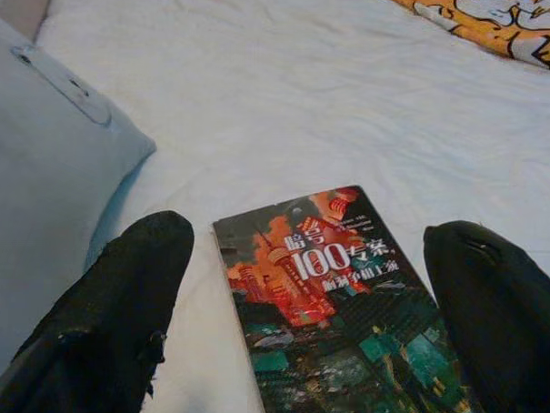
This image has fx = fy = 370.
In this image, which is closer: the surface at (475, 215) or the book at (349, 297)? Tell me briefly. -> The book at (349, 297), I think.
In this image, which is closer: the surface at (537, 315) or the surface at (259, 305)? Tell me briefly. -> The surface at (537, 315), I think.
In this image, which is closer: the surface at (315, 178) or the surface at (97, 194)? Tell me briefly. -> The surface at (97, 194), I think.
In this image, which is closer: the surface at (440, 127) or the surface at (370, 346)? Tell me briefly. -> The surface at (370, 346), I think.
